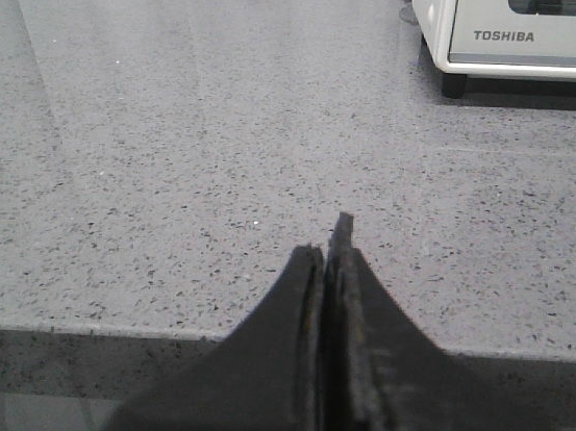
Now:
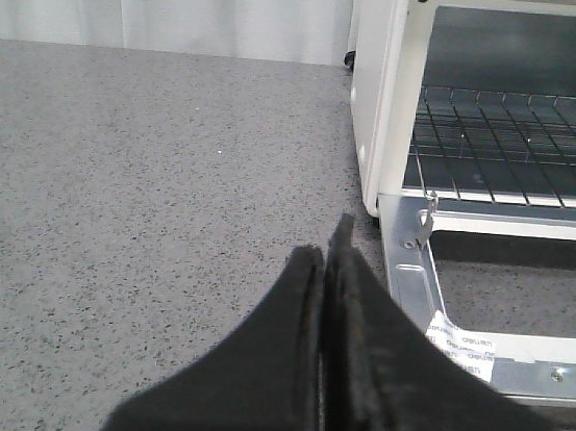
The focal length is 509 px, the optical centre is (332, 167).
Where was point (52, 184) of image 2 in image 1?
[120, 70]
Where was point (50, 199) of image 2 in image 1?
[118, 78]
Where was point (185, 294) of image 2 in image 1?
[253, 138]
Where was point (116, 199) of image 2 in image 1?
[181, 79]
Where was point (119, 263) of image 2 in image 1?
[186, 118]
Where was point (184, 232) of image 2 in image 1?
[249, 100]
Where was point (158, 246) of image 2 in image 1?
[224, 108]
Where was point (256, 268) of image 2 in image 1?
[323, 122]
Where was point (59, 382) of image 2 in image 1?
[132, 191]
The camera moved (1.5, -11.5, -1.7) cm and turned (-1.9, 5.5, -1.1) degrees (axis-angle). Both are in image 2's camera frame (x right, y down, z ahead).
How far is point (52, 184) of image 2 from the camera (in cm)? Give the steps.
Match in image 1: (120, 70)
Lens distortion: small
Corrected for the turn = (120, 70) rotated by (1.9, -5.5, 1.1) degrees = (60, 43)
Shift in y = 43 - 184 = -141 px
Pixels from centre = 43 - 167 = -124 px
Depth = (focal length * move down - pixels from centre * move ahead) / shift = (509 * (-11.5) - (-124) * (-1.7)) / (-141) = (-5853.5 - 210.8) / (-141) = -6064.3 / (-141) = 43.0 cm
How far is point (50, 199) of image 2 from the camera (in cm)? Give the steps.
Match in image 1: (118, 78)
Lens distortion: small
Corrected for the turn = (118, 78) rotated by (1.9, -5.5, 1.1) degrees = (58, 51)
Shift in y = 51 - 199 = -148 px
Pixels from centre = 51 - 167 = -116 px
Depth = (focal length * move down - pixels from centre * move ahead) / shift = (509 * (-11.5) - (-116) * (-1.7)) / (-148) = (-5853.5 - 197.2) / (-148) = -6050.7 / (-148) = 40.9 cm
